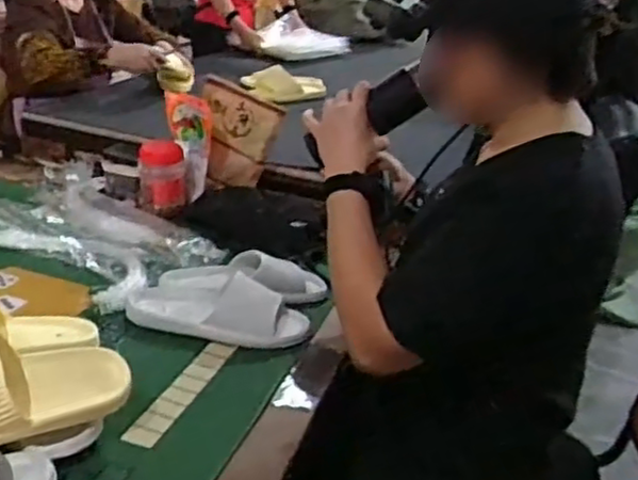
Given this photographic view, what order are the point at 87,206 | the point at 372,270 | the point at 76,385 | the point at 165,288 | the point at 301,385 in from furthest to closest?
the point at 87,206 > the point at 165,288 > the point at 301,385 > the point at 372,270 > the point at 76,385

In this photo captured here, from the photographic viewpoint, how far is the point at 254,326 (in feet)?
3.59

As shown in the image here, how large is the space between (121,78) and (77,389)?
5.671ft

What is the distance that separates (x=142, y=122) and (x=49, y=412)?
5.809ft

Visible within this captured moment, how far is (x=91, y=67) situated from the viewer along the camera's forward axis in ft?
7.16

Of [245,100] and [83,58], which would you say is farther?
[83,58]

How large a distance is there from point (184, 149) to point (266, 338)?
66.5 centimetres

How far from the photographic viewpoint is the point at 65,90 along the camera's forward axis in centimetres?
213.9

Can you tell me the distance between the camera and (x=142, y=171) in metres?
1.54

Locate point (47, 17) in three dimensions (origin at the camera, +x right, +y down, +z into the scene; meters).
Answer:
(-0.853, -0.697, 2.223)

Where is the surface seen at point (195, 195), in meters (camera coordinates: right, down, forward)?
(-0.273, -0.097, 1.587)

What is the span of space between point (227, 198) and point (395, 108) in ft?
2.23

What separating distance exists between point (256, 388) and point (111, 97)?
165.6 centimetres

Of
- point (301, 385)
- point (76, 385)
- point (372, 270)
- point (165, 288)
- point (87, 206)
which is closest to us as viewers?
point (76, 385)

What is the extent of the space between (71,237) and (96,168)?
17.52 inches

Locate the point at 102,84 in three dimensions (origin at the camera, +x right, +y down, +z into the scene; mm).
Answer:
(-722, -517, 2381)

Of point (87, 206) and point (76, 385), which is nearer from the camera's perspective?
point (76, 385)

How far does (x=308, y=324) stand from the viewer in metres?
1.15

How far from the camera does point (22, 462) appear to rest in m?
0.73

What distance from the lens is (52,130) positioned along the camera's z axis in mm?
1818

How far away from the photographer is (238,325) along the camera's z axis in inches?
43.11

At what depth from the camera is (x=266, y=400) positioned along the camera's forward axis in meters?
0.98

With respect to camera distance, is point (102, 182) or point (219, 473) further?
point (102, 182)
